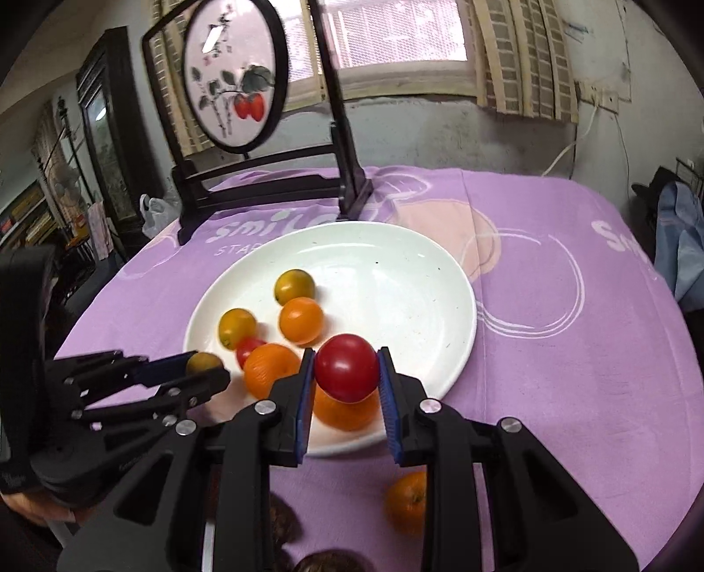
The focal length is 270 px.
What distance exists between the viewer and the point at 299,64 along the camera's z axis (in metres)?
0.761

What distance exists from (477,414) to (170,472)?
0.174 meters

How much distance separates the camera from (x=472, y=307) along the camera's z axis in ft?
0.608

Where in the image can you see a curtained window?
[396,34]

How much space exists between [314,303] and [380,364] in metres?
0.113

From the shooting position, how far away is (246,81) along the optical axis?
270mm

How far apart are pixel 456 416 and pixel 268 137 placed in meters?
0.388

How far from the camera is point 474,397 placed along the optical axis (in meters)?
0.161

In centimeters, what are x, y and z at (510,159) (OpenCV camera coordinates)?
(56.9, -44.9, 75.2)

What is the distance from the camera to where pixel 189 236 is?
46.7cm

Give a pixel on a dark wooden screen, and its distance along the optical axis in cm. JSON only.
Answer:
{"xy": [232, 74], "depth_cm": 27.0}

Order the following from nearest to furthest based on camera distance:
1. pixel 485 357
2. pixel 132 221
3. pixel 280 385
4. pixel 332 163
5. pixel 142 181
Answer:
pixel 280 385
pixel 485 357
pixel 332 163
pixel 142 181
pixel 132 221

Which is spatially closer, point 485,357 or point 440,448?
point 440,448

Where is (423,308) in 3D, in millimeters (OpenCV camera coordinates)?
(65, 19, 231)

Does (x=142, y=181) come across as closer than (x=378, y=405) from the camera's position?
No

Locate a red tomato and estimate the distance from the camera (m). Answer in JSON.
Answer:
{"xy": [346, 373], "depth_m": 0.103}

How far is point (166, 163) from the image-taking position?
3.840ft

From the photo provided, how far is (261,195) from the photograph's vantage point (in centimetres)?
42.4

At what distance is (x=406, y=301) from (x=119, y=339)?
1.233 ft

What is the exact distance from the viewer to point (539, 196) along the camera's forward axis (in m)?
0.311
